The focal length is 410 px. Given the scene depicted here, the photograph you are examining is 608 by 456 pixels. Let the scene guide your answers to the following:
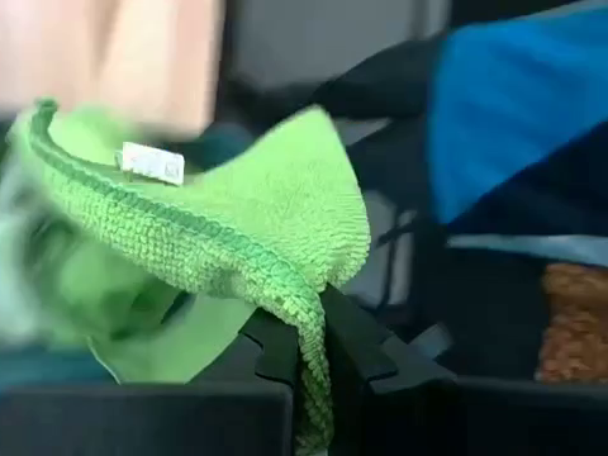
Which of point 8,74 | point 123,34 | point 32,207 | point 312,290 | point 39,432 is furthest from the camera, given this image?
point 123,34

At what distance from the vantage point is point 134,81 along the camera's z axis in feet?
1.305

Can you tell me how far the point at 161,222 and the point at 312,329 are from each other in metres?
0.048

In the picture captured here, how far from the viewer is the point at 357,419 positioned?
0.065 metres

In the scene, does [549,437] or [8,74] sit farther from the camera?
[8,74]

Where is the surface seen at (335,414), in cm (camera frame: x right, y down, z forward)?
(0.6, 3.5, 7.8)

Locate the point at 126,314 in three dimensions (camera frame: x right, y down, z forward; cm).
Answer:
(-12.4, 6.0, 27.5)

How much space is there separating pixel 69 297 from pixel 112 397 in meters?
0.281

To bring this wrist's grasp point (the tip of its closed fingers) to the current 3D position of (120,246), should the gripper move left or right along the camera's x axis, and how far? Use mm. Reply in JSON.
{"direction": "left", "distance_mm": 49}

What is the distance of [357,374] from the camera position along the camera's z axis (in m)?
0.064

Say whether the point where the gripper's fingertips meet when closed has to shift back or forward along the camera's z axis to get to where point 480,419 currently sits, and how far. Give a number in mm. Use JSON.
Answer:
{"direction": "back", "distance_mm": 73}

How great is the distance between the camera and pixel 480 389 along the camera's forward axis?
0.037 m

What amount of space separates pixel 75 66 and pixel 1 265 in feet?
0.669

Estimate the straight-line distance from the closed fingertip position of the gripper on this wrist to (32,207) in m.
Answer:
0.241

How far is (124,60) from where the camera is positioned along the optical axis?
1.275 feet

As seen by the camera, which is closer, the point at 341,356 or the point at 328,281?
the point at 341,356

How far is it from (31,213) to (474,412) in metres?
0.300

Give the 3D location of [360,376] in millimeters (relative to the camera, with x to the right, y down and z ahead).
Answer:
(8, 23, 63)

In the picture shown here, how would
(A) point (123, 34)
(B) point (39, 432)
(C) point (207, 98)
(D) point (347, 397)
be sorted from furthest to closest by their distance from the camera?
(C) point (207, 98) → (A) point (123, 34) → (D) point (347, 397) → (B) point (39, 432)

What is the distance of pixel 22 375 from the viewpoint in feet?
0.865

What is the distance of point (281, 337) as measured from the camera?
73 millimetres

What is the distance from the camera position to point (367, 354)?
6.8 cm

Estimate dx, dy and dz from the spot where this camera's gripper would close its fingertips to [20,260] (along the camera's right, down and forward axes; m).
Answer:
(-0.192, 0.002, 0.150)

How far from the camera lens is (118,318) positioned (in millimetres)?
275

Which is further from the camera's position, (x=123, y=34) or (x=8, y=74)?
(x=123, y=34)

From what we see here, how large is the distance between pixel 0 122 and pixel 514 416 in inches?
15.92
